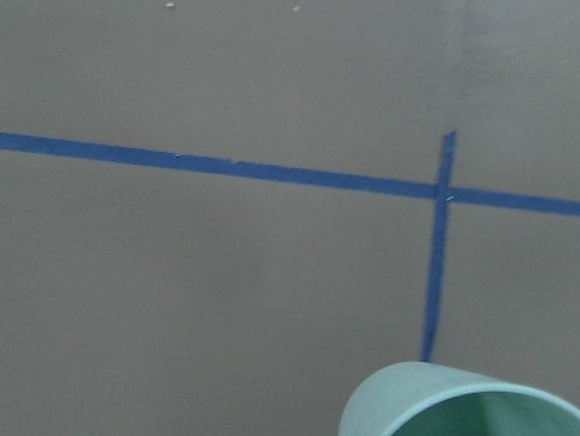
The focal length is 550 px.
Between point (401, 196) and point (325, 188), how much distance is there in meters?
0.048

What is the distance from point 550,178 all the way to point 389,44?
135mm

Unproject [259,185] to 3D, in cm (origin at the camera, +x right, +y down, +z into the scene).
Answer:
(-1.8, -1.9, 33.2)

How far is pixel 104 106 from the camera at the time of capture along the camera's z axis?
327mm

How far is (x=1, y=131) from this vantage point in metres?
0.320

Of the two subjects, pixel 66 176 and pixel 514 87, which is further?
pixel 514 87

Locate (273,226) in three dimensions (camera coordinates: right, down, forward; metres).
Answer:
(-0.010, 0.005, 0.331)

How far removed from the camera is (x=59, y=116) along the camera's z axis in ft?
1.063

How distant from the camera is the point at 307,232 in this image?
333 millimetres

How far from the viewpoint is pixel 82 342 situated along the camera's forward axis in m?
0.317

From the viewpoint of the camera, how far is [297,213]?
333 mm

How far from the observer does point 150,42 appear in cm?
33.1

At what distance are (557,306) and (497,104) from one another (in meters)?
0.134

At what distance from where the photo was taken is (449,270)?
0.341 meters

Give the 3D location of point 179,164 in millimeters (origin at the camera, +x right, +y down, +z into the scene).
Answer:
(-65, -32, 328)

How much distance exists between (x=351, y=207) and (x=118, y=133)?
0.144 meters

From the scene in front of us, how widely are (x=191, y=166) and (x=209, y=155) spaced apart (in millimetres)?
12

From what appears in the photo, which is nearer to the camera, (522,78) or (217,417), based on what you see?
(217,417)

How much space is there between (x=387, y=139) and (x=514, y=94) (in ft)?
0.299

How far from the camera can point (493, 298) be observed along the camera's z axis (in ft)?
1.124
